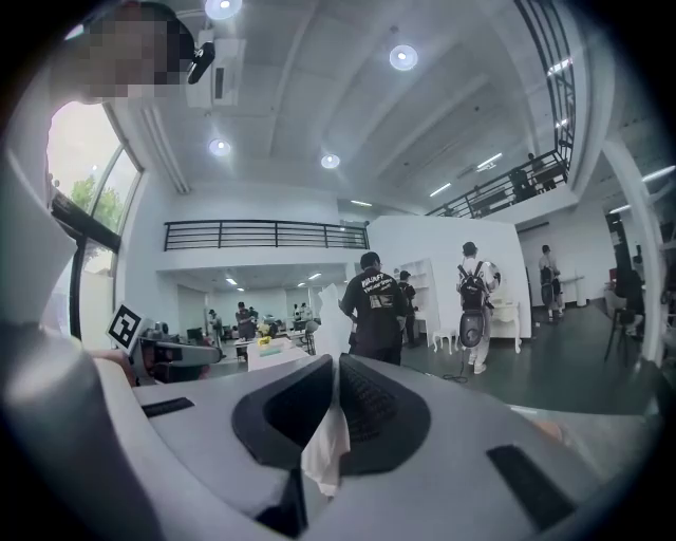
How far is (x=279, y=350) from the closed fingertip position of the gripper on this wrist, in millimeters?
1545

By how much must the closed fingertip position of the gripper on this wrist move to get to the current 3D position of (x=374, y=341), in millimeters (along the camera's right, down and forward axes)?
(260, 454, 975)

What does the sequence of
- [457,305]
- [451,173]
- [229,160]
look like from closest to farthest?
[457,305] → [229,160] → [451,173]

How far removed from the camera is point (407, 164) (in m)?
3.473

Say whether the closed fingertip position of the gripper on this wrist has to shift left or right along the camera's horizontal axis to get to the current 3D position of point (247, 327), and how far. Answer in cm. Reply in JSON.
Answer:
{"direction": "left", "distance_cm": 161.4}

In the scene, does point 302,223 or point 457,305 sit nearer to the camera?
point 457,305

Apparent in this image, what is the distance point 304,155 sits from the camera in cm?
306.1

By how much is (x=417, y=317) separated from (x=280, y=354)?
7.658 ft

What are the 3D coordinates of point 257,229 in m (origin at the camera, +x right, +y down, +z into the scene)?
(-1.547, -0.794, 2.734)

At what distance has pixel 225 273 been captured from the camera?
2693 mm

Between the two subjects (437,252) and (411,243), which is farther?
(411,243)

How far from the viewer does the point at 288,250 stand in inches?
115.75

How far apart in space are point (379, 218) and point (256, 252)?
2.708 metres

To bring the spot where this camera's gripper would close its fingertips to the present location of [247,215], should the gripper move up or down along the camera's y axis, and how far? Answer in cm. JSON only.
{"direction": "up", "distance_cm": 113.3}

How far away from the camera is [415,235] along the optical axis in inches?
109.12

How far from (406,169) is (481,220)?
272.4 cm

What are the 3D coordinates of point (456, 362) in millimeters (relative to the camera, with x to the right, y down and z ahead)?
(1527, 1186, 1617)

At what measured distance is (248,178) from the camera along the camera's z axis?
2755 mm

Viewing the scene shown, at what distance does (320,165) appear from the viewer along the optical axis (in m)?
3.384

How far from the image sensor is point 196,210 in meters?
2.213

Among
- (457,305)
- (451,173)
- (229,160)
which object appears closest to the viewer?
(457,305)

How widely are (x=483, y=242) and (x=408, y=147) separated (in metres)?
2.805

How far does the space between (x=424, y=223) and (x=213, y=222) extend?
148.85 inches

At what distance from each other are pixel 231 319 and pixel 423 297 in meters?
4.597

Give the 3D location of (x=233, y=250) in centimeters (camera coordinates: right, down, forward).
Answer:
(-185.4, -37.0, 247.5)

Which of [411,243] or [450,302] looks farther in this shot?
[411,243]

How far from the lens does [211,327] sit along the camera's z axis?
3.154 metres
